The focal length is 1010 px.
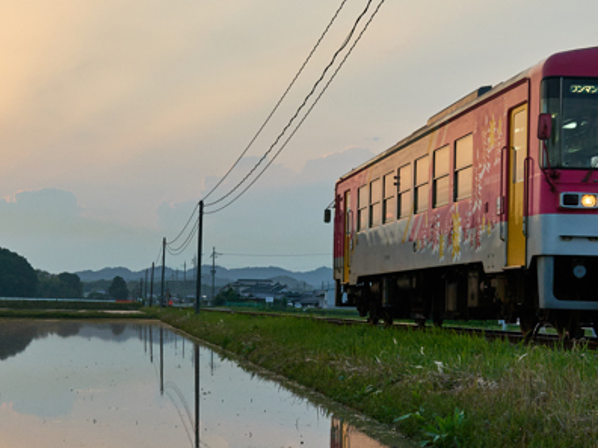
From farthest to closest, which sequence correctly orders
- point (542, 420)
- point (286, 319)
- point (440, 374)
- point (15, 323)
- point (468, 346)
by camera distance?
point (15, 323), point (286, 319), point (468, 346), point (440, 374), point (542, 420)

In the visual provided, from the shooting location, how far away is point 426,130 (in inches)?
754

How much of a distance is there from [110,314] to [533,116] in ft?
176

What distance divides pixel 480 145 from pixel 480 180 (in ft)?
1.84

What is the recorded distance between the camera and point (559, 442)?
761cm

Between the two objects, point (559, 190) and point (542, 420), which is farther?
point (559, 190)

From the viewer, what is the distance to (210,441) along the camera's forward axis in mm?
9861

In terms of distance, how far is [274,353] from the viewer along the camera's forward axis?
20876 millimetres

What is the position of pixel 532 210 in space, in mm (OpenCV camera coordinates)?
(3135, -172, 13599)

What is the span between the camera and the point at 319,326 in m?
25.8

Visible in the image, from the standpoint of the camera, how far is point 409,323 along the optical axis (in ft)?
85.0

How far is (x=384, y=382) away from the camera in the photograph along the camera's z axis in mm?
12686

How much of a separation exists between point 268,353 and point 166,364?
217 cm

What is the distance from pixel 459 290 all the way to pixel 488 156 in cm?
348

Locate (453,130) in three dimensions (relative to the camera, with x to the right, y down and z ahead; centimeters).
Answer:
(265, -159, 1741)

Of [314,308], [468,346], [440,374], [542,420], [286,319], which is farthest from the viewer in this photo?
[314,308]

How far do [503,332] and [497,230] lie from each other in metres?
4.09

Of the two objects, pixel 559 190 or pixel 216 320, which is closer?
pixel 559 190

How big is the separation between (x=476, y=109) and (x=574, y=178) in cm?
326

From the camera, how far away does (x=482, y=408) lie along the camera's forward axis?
30.7 ft

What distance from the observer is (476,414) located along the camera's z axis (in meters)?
9.31

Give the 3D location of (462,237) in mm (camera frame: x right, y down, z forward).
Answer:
(2692, 235, 16582)

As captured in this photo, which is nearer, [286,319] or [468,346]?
[468,346]
